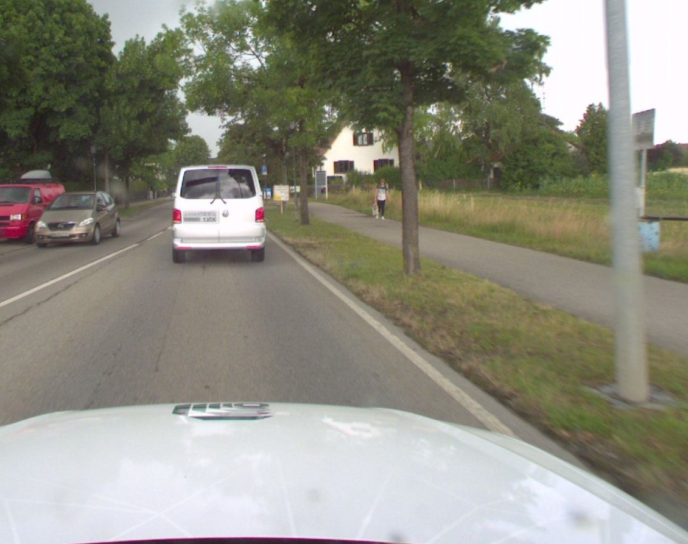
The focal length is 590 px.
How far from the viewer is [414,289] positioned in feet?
28.1

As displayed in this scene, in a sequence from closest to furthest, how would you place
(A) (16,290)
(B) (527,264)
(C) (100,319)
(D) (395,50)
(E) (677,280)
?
(C) (100,319)
(D) (395,50)
(A) (16,290)
(E) (677,280)
(B) (527,264)

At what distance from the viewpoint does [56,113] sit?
28.4 m

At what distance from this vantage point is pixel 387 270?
33.8 ft

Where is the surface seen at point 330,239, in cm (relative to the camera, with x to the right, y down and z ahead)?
(-47, -89, 1642)

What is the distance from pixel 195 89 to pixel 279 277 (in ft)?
32.8

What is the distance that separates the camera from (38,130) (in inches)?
1297

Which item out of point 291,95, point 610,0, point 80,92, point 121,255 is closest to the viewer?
point 610,0

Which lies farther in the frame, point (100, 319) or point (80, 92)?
point (80, 92)

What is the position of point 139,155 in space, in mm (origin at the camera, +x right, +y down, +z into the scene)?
(-14590, -7961, 39522)

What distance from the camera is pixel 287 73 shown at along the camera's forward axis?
1791 centimetres

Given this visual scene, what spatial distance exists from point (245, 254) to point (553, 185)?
3942cm

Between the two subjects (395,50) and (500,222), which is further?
(500,222)

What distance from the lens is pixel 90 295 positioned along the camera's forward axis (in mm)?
8110

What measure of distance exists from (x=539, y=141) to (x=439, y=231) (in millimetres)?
38985

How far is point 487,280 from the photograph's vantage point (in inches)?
375

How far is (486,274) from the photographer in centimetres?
1064

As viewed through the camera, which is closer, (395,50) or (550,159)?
(395,50)

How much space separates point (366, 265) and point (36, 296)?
18.4 feet

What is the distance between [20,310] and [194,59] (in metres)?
13.5

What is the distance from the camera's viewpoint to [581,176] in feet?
166

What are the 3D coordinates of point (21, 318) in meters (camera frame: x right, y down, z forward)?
(-3.89, 0.61, 6.65)

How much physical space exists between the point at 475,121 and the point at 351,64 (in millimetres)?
46475
